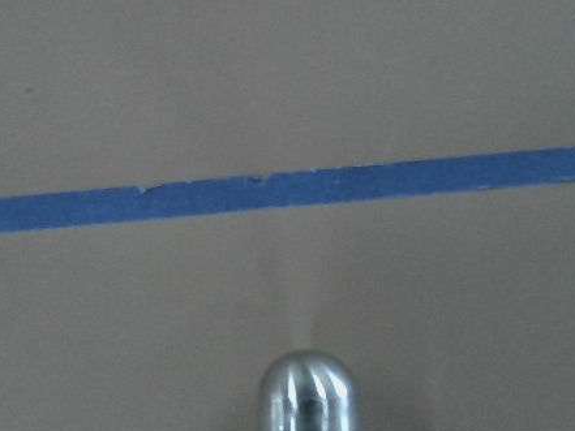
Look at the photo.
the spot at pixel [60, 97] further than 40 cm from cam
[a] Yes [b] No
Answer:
b
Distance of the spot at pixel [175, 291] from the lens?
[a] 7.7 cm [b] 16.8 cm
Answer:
b
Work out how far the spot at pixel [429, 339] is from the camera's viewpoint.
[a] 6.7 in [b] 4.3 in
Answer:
a
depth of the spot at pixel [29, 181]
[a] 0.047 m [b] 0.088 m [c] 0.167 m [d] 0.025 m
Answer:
c
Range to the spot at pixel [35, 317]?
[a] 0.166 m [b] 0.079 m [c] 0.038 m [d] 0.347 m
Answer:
a
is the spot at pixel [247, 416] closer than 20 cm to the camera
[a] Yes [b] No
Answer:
a
